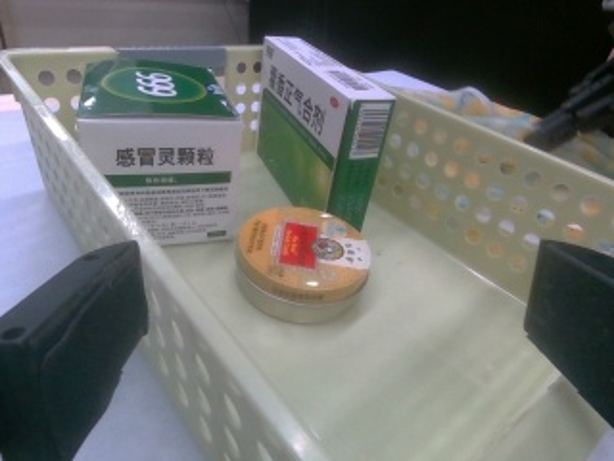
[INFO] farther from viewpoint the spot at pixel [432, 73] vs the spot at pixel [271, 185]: The spot at pixel [432, 73]
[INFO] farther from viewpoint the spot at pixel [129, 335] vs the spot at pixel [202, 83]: The spot at pixel [202, 83]
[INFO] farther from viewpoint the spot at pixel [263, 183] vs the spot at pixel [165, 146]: The spot at pixel [263, 183]
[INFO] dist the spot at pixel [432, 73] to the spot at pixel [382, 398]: 107 cm
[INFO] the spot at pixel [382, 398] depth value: 18 cm
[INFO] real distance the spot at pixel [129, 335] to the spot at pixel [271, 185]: 24 cm
